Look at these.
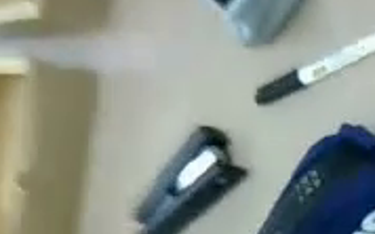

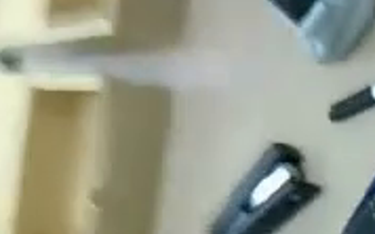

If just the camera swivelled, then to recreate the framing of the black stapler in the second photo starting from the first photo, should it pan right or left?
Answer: Left
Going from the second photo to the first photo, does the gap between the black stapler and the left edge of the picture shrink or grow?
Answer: Shrink
